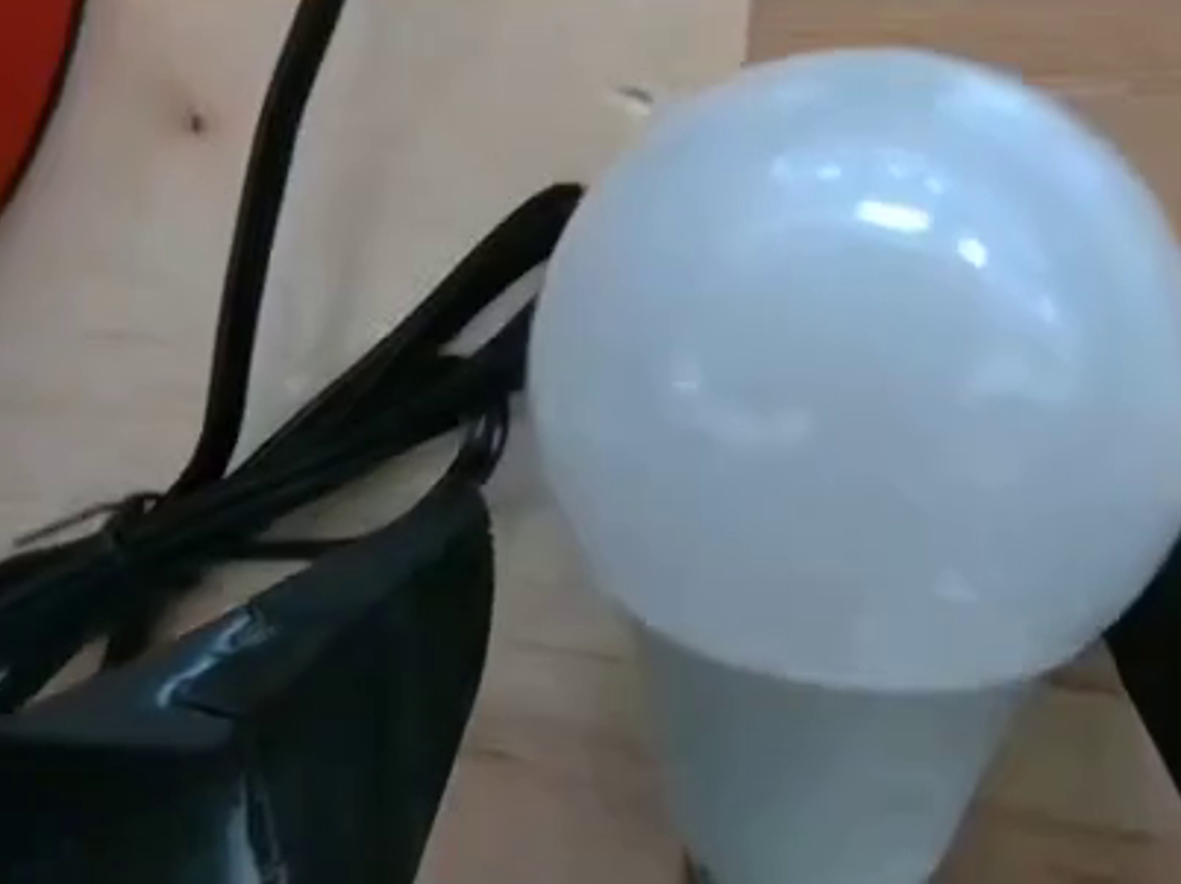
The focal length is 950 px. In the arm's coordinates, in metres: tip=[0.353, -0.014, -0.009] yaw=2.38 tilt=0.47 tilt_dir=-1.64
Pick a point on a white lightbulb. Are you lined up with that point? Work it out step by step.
White lightbulb: pixel (871, 415)
Going straight down, the gripper lands at: (804, 520)
Offset right in the image ~ 0.014 m
Offset up in the image ~ 0.015 m
Image right, in the arm's axes = (cos(yaw), sin(yaw)) = (cos(2.38), sin(2.38)) = (-0.724, 0.690)
Image up, in the arm's axes = (-sin(yaw), cos(yaw)) = (-0.690, -0.724)
Move = offset right * image right + offset up * image up = 0.014 * (-0.724, 0.690) + 0.015 * (-0.690, -0.724) = (-0.020, -0.001) m
Target = tip + move = (0.353, -0.014) + (-0.020, -0.001) = (0.333, -0.015) m
Length of the move = sqrt((-0.020)**2 + (-0.001)**2) = 0.02002 m
Lined up (within 0.02 m)? 0.02002 >= 0.02, so no
